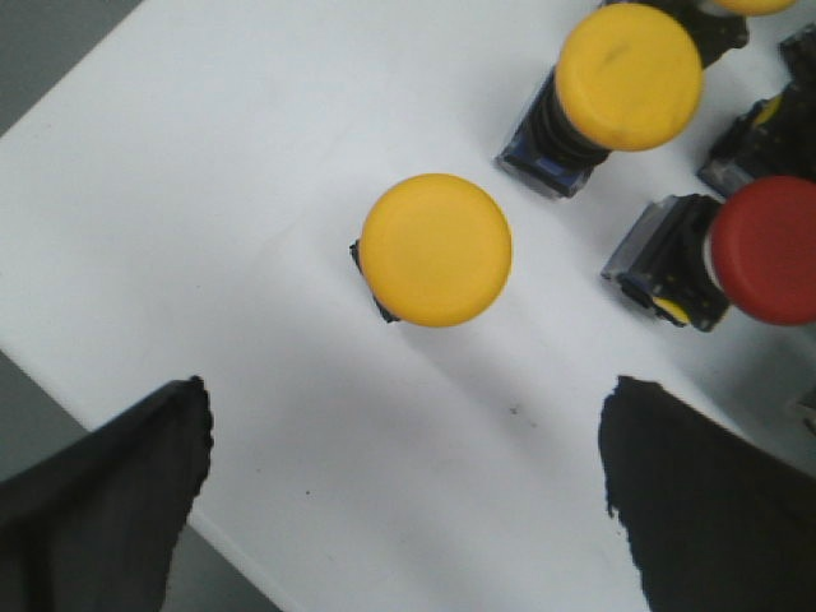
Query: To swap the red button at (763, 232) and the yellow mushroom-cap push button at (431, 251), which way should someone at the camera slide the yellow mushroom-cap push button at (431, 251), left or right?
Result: Right.
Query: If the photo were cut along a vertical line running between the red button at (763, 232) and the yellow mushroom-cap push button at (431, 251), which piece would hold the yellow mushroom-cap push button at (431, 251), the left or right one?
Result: Left.
